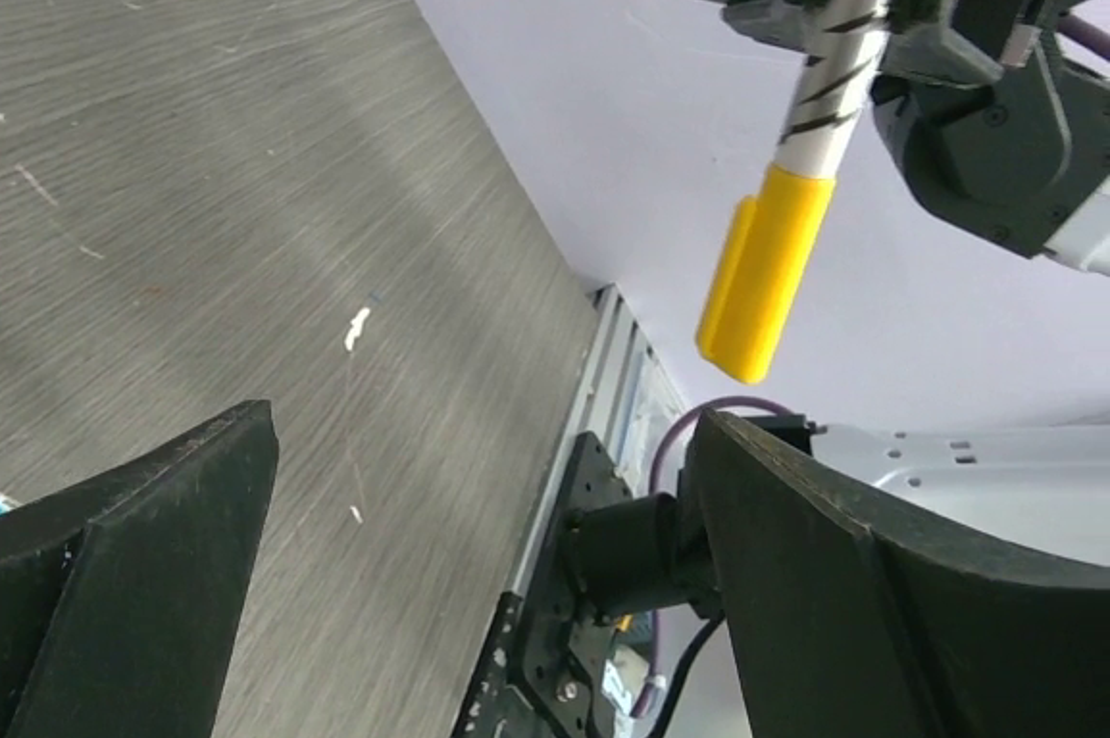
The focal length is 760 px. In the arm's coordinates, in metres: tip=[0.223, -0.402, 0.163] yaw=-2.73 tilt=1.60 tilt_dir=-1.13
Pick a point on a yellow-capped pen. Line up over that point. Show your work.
Yellow-capped pen: at (774, 227)
Where the gripper would land: (78, 594)
Gap right in the picture ≈ -0.004 m
Gap up in the picture ≈ 0.011 m
Picture right, in the arm's axes = (cos(yaw), sin(yaw)) = (cos(-2.73), sin(-2.73)) = (-0.916, -0.400)
Picture up, in the arm's axes = (-sin(yaw), cos(yaw)) = (0.400, -0.916)
Move = gap right × picture right + gap up × picture up = -0.004 × (-0.916, -0.400) + 0.011 × (0.400, -0.916) = (0.008, -0.008) m
Goal = tip + move = (0.223, -0.402) + (0.008, -0.008) = (0.231, -0.410) m
Distance to move = √(0.008² + (-0.008)²) = 0.011 m
Lined up before moving (within 0.02 m)? 0.011 < 0.02, so yes
